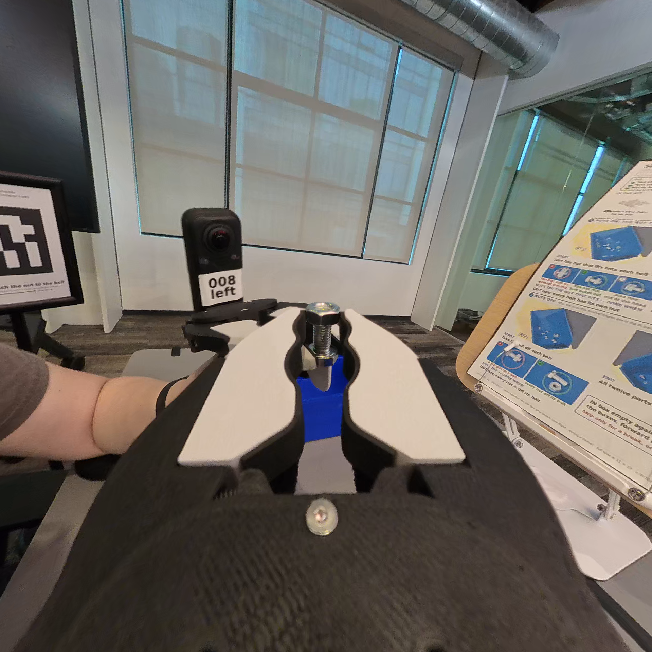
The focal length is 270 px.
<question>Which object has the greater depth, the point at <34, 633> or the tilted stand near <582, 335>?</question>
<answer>the tilted stand near <582, 335></answer>
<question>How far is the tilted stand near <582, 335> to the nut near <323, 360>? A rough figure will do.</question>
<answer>16 inches</answer>
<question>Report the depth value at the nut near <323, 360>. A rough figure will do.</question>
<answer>6 inches</answer>
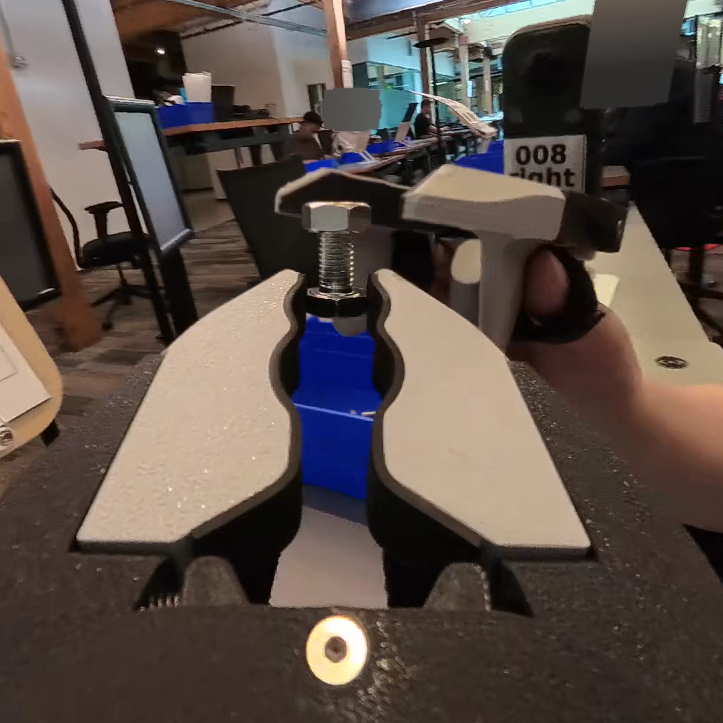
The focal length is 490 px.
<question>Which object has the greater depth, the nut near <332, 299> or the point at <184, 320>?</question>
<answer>the point at <184, 320></answer>
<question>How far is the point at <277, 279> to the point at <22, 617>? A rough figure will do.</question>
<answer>3 inches</answer>
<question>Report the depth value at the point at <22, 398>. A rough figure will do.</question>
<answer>16 inches</answer>
